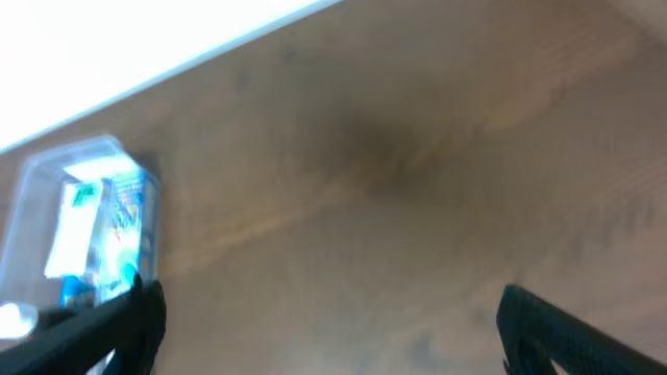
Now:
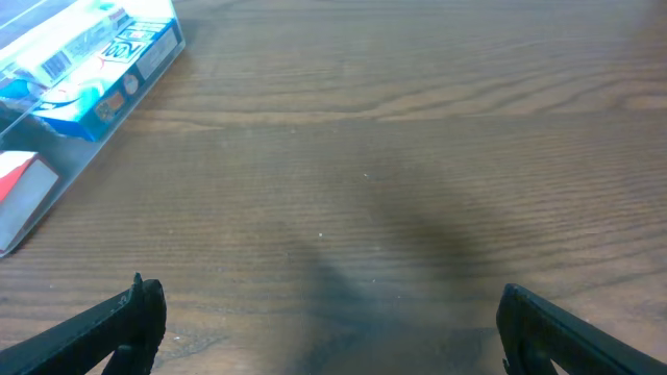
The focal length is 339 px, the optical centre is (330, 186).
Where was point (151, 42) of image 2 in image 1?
[139, 200]
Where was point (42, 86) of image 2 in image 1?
[91, 277]
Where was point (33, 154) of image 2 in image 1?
hidden
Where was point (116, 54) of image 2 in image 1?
[121, 224]
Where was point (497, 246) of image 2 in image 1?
[420, 280]
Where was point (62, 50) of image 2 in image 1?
[90, 245]
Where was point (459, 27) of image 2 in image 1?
[356, 89]
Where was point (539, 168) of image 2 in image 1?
[434, 212]
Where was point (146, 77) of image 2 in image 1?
[150, 230]
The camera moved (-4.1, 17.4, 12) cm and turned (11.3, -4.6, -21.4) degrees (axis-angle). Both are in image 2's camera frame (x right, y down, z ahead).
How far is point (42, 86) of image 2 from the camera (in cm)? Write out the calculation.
Same point in image 1: (91, 277)
Lens distortion: small
Without the rotation = (91, 277) rotated by (-11.3, 4.6, 21.4) degrees = (91, 253)
Disparity in y = 253 - 86 = 167 px
Pixels from centre = 253 - 186 = 67 px
Depth = (focal length · move down - pixels from centre · move ahead) / disparity = (339 · 17.4 - 67 · 12) / 167 = (5898.6 - 804) / 167 = 5094.6 / 167 = 30.5 cm
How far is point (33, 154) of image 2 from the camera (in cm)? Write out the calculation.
Same point in image 1: hidden, so can't triangulate
Depth by eye ≈ 25.2 cm
